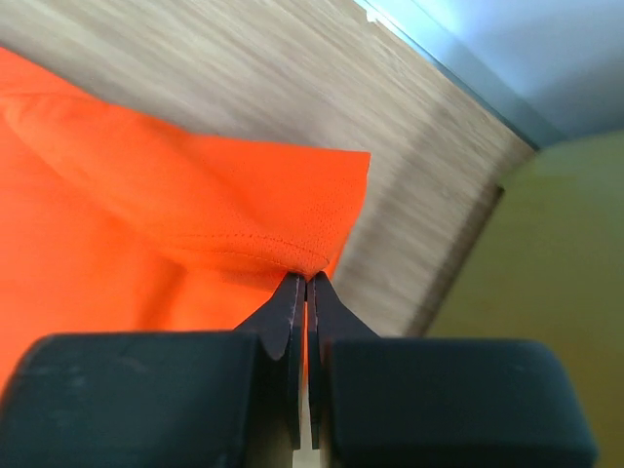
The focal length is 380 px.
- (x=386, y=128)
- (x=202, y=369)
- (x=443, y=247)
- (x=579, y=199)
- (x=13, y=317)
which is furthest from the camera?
(x=443, y=247)

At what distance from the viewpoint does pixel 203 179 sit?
0.563 ft

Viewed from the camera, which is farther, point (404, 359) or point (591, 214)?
point (591, 214)

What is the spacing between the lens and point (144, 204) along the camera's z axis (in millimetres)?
167

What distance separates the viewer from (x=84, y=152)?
169 mm

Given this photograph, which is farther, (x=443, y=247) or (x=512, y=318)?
(x=443, y=247)

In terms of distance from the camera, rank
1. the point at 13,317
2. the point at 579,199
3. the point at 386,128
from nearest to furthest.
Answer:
1. the point at 13,317
2. the point at 579,199
3. the point at 386,128

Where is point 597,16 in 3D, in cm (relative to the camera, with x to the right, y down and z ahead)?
(15.6, -12.0, 20.8)

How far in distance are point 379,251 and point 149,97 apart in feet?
0.530

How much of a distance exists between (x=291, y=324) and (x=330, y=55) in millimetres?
187

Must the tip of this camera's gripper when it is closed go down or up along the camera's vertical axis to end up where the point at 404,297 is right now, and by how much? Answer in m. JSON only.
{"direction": "down", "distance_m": 0.026}

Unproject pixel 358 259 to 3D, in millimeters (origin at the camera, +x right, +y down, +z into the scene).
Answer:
(29, 17, 246)

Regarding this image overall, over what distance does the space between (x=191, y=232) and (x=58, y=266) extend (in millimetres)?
78

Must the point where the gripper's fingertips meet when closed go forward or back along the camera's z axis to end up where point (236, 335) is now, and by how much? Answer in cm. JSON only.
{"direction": "back", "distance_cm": 11.3}

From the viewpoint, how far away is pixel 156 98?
19.7 centimetres

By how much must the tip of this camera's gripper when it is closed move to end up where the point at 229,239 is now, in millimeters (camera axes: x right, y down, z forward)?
(-31, -16, 4)

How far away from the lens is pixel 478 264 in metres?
0.240

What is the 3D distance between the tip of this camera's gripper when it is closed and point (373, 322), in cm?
12.1

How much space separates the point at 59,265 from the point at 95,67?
9.9cm

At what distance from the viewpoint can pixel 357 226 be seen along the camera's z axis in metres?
0.244

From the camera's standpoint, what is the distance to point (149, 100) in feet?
0.643

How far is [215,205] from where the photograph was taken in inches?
6.44

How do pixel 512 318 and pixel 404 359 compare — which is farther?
pixel 512 318

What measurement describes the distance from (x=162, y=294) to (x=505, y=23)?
0.263 m

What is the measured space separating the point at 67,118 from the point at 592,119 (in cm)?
34.2

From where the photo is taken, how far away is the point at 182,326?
7.78 inches

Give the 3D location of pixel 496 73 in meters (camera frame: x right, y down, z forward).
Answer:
(0.135, -0.118, 0.279)
